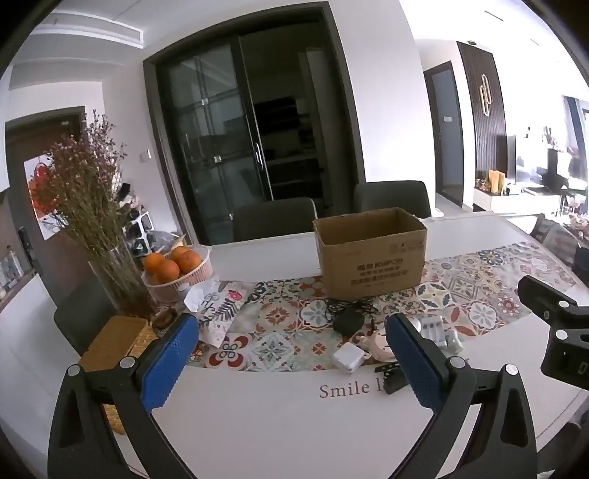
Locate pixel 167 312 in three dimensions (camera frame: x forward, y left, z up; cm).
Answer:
(53.1, 33.6, -16.8)

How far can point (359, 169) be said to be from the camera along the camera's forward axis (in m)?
1.508

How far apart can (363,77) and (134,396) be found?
5.815 ft

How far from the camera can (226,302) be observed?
1.619 feet

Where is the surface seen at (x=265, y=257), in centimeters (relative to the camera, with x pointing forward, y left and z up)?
(75.7, 8.9, -2.4)

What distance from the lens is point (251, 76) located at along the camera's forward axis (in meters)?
1.418

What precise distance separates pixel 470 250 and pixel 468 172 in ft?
8.580

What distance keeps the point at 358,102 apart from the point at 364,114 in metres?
0.100

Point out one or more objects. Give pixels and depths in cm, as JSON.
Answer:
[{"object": "white plug", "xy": [348, 357], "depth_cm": 33.8}]

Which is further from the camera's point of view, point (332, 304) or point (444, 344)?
point (332, 304)

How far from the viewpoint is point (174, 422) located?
276 mm

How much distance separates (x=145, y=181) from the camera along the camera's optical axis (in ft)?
5.371

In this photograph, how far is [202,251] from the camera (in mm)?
751

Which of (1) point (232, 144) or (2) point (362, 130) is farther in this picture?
(1) point (232, 144)

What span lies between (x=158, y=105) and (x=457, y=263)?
2187 millimetres

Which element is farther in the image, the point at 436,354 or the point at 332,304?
the point at 332,304

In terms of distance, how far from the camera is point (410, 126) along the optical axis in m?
1.311

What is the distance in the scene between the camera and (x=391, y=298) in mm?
475
